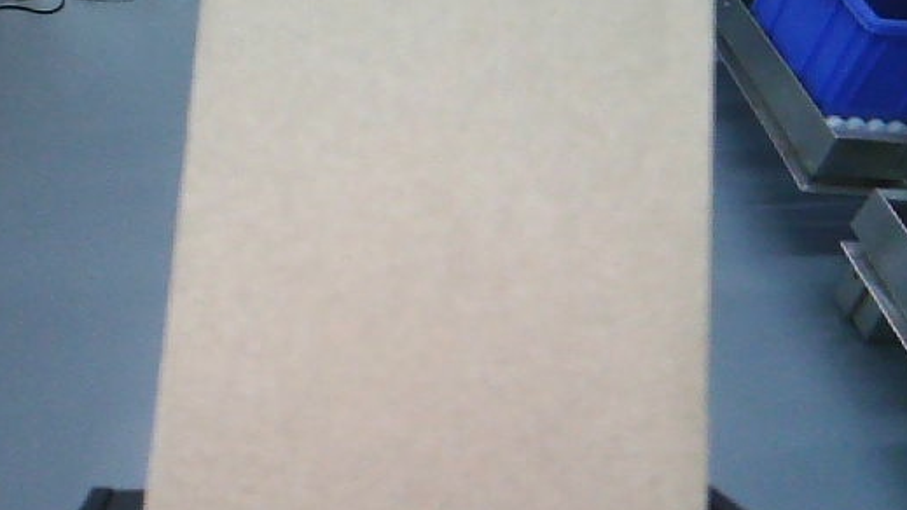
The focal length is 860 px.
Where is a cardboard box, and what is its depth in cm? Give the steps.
Pixel: (422, 337)
Edge pixels: (167, 331), (707, 339)
Size in the image = sqrt((707 - 167)^2 + (339 - 331)^2) = 540 px
Physical size ≈ 4.9 cm
Distance = focal length * physical size / size in the image = 860 * 4.9 / 540 = 7.8 cm
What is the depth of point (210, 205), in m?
0.081
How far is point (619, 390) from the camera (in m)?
0.078
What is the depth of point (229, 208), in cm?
8.1
